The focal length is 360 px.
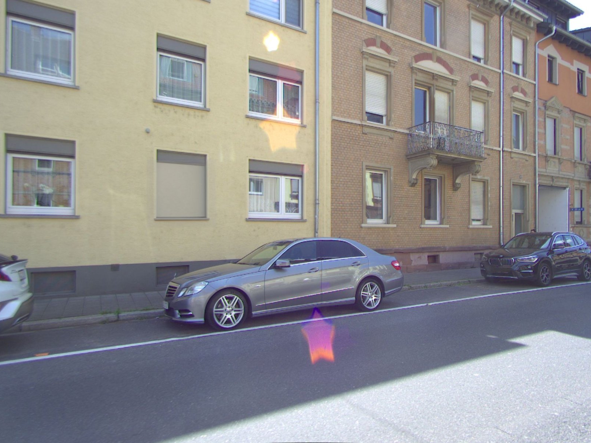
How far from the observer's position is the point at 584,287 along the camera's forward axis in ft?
30.4

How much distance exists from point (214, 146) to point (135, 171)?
6.67 ft

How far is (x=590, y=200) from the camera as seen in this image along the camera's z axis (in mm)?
19785

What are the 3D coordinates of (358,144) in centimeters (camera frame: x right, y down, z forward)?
(208, -244, 1193)

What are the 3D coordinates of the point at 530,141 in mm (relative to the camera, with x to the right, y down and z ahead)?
(11158, -3639, 16697)

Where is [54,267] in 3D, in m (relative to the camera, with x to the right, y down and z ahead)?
(-5.20, 0.97, 8.14)

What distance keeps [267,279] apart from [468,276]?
8184mm

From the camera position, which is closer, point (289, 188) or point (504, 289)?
point (504, 289)

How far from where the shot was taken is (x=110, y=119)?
8662 millimetres

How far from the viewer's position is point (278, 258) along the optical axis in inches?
247

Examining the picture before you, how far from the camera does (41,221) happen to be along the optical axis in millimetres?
8049

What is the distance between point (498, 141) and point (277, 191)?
1078cm

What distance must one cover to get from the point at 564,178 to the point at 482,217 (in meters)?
6.78

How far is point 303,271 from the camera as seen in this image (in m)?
6.50

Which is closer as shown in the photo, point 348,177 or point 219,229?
point 219,229

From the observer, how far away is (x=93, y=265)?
8481mm

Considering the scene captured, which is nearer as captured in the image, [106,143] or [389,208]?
[106,143]

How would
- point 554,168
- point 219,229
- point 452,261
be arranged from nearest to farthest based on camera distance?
point 219,229
point 452,261
point 554,168

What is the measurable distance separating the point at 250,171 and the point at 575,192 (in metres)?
18.8

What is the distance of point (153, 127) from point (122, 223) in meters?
2.37

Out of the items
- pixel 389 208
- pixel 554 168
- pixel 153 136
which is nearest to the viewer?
pixel 153 136

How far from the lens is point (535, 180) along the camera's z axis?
1694cm

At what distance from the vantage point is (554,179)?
1769 centimetres
